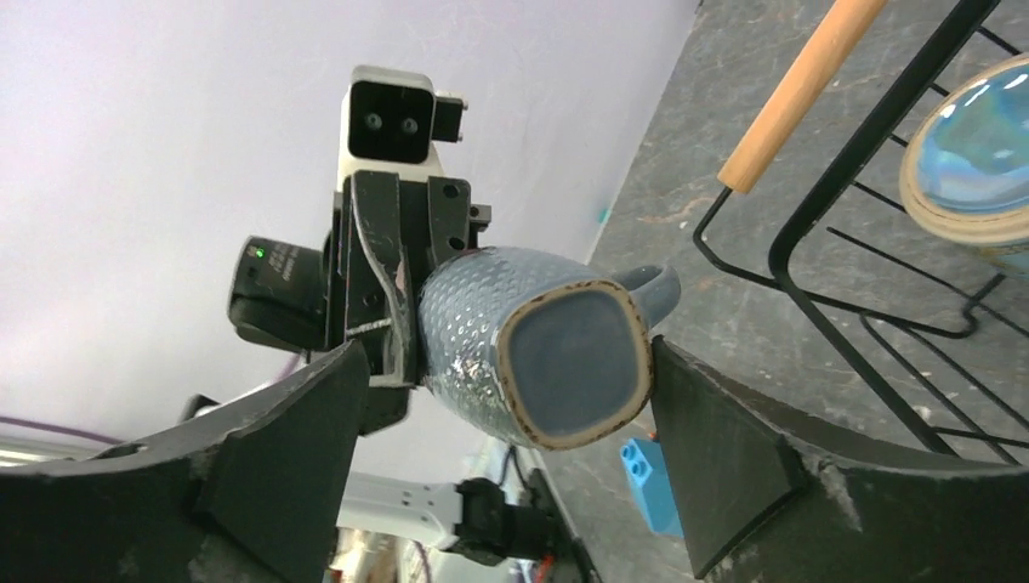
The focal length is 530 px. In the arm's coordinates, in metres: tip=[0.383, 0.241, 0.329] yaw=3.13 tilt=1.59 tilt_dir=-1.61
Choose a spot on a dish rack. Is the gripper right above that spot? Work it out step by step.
Dish rack: pixel (876, 136)
Spot straight below the gripper: (506, 352)
Offset right in the picture ≈ 0.070 m
Offset up in the picture ≈ 0.140 m
Picture right, in the arm's axes = (cos(yaw), sin(yaw)) = (cos(3.13), sin(3.13)) = (-1.000, 0.012)
Picture up, in the arm's axes = (-sin(yaw), cos(yaw)) = (-0.012, -1.000)
Move = offset right × picture right + offset up × picture up = 0.070 × (-1.000, 0.012) + 0.140 × (-0.012, -1.000) = (-0.072, -0.139) m
New position = tip + move = (0.383, 0.241) + (-0.072, -0.139) = (0.311, 0.102) m
Distance to move = √((-0.072)² + (-0.139)²) = 0.157 m
Lined up (within 0.02 m)? 0.157 ≥ 0.02, so no
